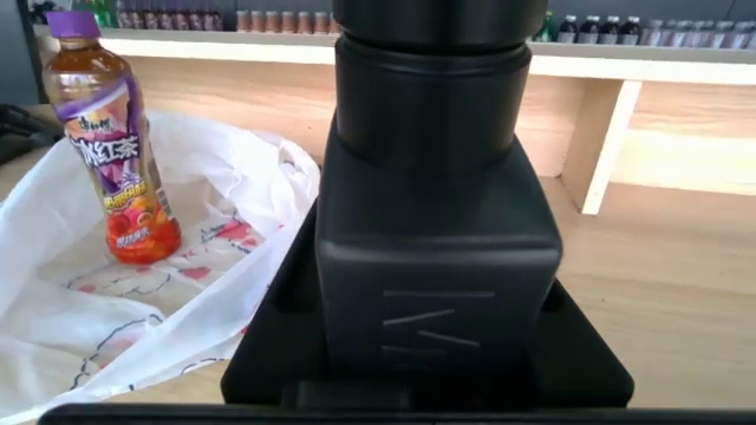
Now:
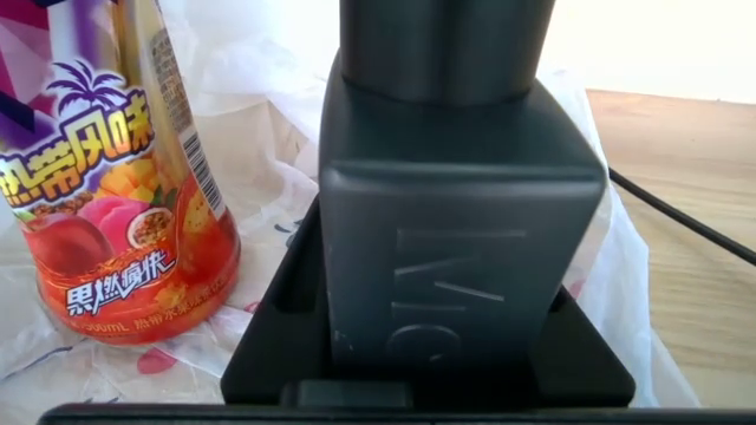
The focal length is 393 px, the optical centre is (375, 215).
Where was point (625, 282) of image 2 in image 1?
[289, 236]
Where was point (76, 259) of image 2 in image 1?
[120, 227]
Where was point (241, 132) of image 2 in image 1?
[193, 191]
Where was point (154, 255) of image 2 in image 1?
[144, 228]
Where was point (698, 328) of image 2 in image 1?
hidden
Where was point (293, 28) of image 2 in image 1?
[219, 146]
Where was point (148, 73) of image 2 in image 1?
[146, 172]
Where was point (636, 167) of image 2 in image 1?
hidden
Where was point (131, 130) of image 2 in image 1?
[140, 188]
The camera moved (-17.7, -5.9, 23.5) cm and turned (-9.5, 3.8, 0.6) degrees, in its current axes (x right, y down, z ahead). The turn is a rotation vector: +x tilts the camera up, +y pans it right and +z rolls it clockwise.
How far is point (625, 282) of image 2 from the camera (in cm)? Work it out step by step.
Same point in image 1: (289, 236)
Lens distortion: small
Without the rotation = (289, 236) rotated by (9.5, -3.8, -0.6) degrees = (261, 171)
Shift in x = 261 - 625 = -364 px
Pixels from centre = 261 - 375 = -114 px
Depth = (focal length × move right - pixels from centre × move ahead) / shift = (393 × (-17.7) - (-114) × 23.5) / (-364) = (-6956.1 - (-2679)) / (-364) = -4277.1 / (-364) = 11.8 cm
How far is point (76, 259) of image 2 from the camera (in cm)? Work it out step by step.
Same point in image 1: (120, 227)
Lens distortion: small
Without the rotation = (120, 227) rotated by (9.5, -3.8, -0.6) degrees = (79, 163)
Shift in y = 163 - 259 = -96 px
Pixels from centre = 163 - 215 = -52 px
Depth = (focal length × move down - pixels from centre × move ahead) / shift = (393 × (-5.9) - (-52) × 23.5) / (-96) = (-2318.7 - (-1222)) / (-96) = -1096.7 / (-96) = 11.4 cm
